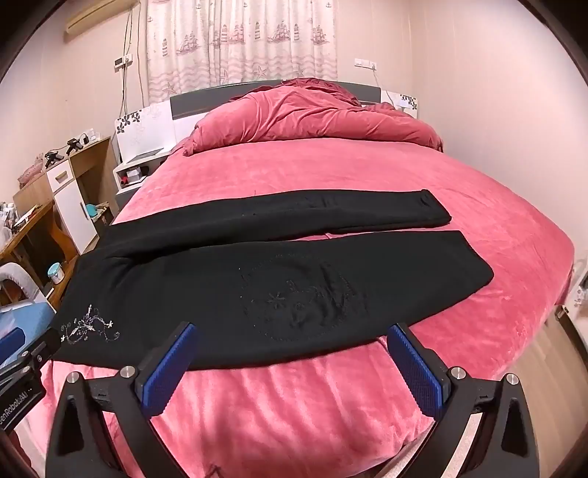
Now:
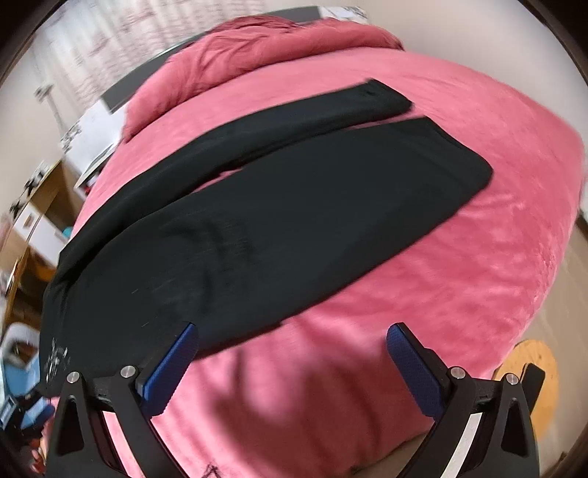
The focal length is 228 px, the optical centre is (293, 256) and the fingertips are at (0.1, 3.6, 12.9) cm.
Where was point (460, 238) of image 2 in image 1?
[468, 312]
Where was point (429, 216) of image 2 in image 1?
[453, 296]
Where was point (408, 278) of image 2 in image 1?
[440, 328]
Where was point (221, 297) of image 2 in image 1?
[334, 322]
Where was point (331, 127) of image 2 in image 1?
[402, 226]
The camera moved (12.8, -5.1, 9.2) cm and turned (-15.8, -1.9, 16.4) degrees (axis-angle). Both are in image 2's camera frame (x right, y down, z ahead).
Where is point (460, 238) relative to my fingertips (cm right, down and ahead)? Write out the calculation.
Same point in image 1: (468, 312)
Lens distortion: too large to triangulate
Estimated depth ≈ 16.3 cm
Right of the camera ≈ 15.0 cm
Down from the camera ≈ -1.6 cm
From the fingertips = (right, down, depth) - fingertips = (15.0, -1.6, 16.3) - (0.1, 3.6, 12.9) = (14.9, -5.2, 3.4) cm
Between the fingers? no
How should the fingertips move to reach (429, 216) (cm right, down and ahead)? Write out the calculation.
Same point in image 1: (453, 296)
Lens distortion: too large to triangulate
Estimated depth ≈ 17.5 cm
Right of the camera ≈ 12.1 cm
Down from the camera ≈ -3.6 cm
From the fingertips = (right, down, depth) - fingertips = (12.1, -3.6, 17.5) - (0.1, 3.6, 12.9) = (12.0, -7.2, 4.6) cm
Between the fingers? no
